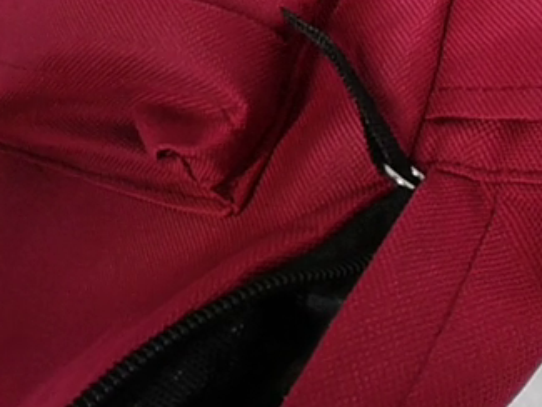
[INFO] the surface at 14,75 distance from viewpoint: 6.5 in
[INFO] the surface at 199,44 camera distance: 5.1 in
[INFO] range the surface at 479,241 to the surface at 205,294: 2.2 in
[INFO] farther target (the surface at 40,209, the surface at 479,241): The surface at 40,209
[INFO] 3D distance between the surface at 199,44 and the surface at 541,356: 3.9 in
